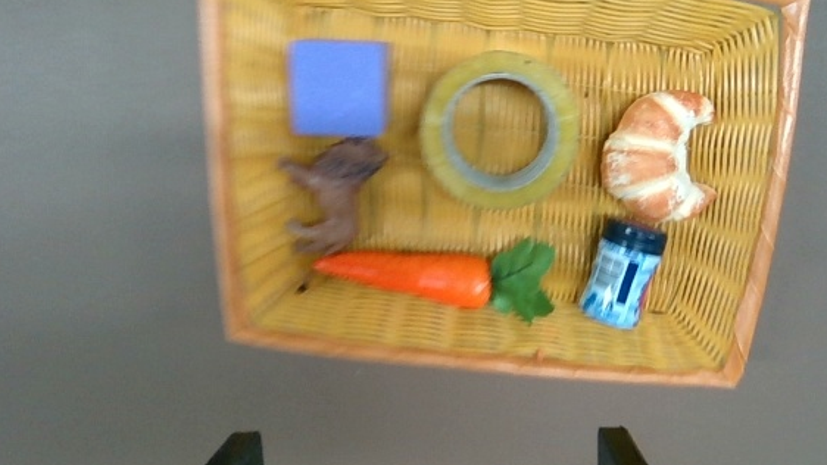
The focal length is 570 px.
How far must the jaws travel forward to reach the level of the basket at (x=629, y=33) (cm)?
27.1
In the gripper's frame of reference, is the tape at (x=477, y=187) up or down from the jaws' axis, and how much (cm)? Positive means down.
-6.1
The tape, left or right of the fingertips, and how much (cm)? Use signs: + is left.
-1.9
What's the camera's distance to the tape (cm)?
41.3
